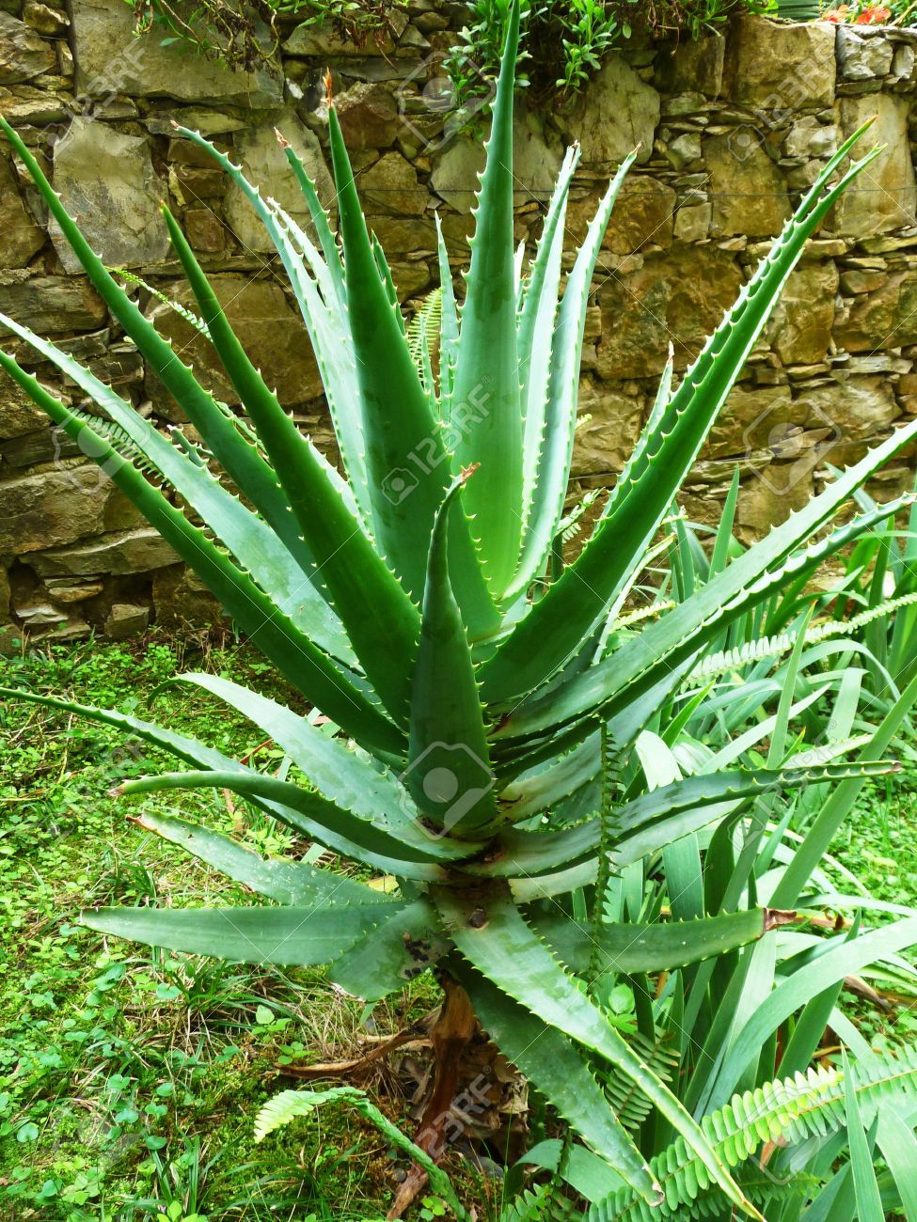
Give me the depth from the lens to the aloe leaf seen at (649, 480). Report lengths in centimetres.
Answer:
75.8 cm.
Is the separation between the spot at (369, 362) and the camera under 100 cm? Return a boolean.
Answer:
True
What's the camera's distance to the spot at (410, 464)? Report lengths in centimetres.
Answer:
80.3 cm.
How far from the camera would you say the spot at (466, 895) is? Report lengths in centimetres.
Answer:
88.7 cm.
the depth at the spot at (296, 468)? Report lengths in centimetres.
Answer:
71.7 cm.
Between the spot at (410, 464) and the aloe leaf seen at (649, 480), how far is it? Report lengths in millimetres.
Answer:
185 mm.
